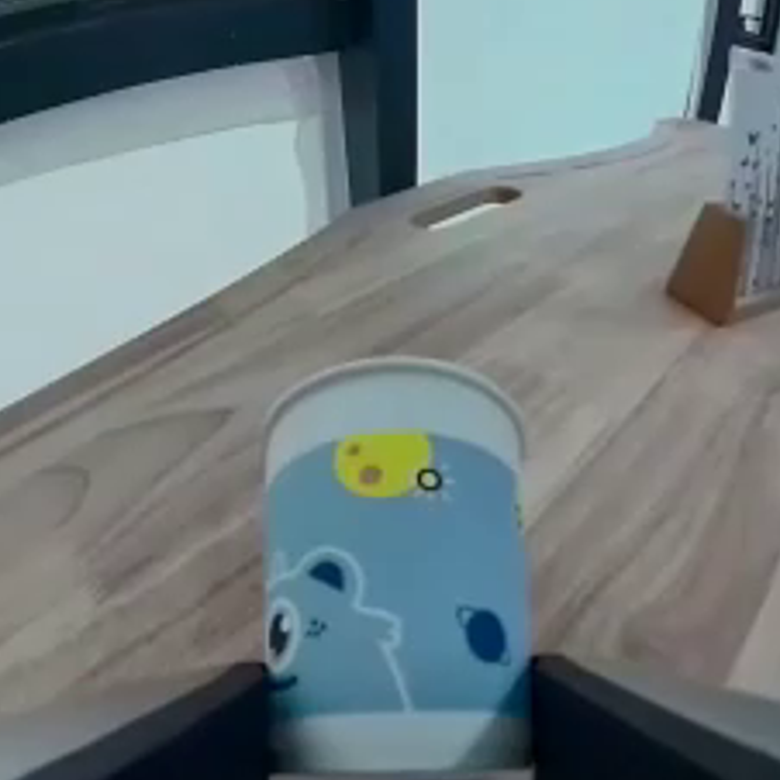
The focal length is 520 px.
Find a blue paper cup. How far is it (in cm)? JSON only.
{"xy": [398, 629], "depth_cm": 8.6}
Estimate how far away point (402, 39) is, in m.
0.568
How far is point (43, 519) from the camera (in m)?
0.173
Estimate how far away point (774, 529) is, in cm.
16.2
